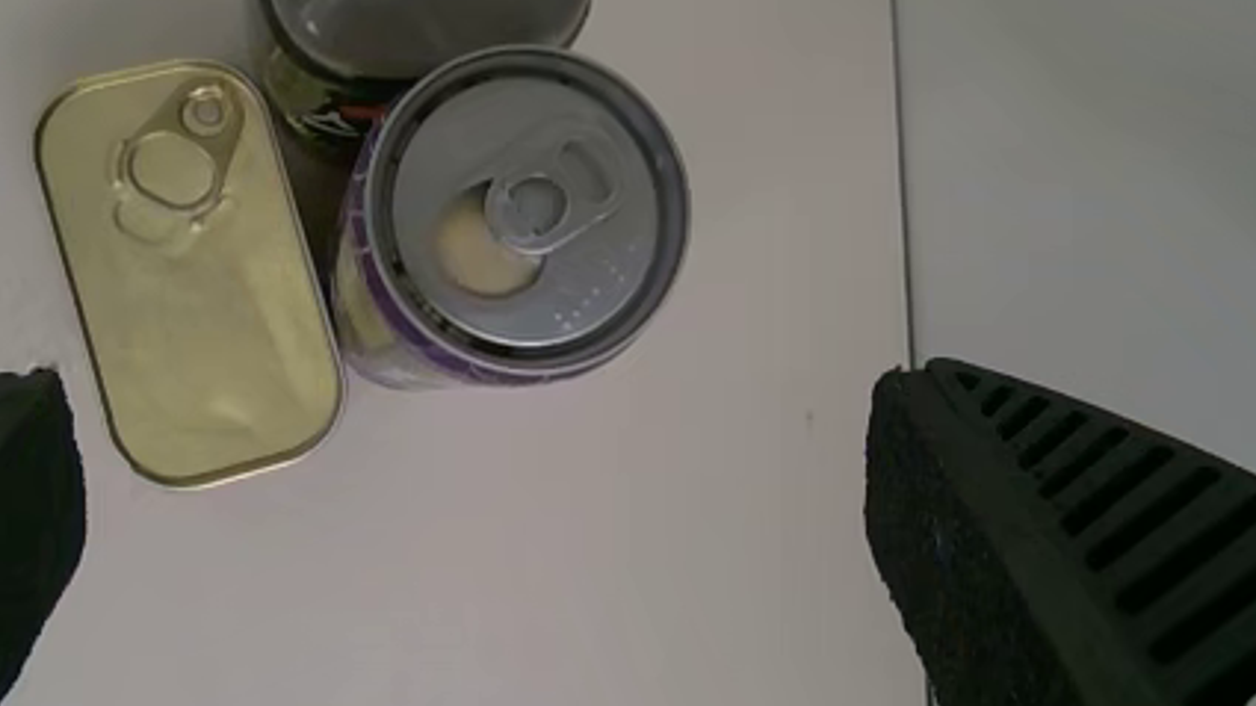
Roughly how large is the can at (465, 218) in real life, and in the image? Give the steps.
Physical size: about 5.7 cm
Endpoints: (344, 218), (687, 218)
Apparent size = 687 - 344 = 343 px
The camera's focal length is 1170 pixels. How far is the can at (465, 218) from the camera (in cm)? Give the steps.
Depth = focal length * physical size / apparent size = 1170 * 5.7 / 343 = 19.4 cm
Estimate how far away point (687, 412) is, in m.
0.35
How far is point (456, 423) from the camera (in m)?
0.34
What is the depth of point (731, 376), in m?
0.36
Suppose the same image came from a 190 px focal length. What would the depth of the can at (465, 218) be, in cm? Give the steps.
Depth = focal length * physical size / apparent size = 190 * 5.7 / 343 = 3.2 cm
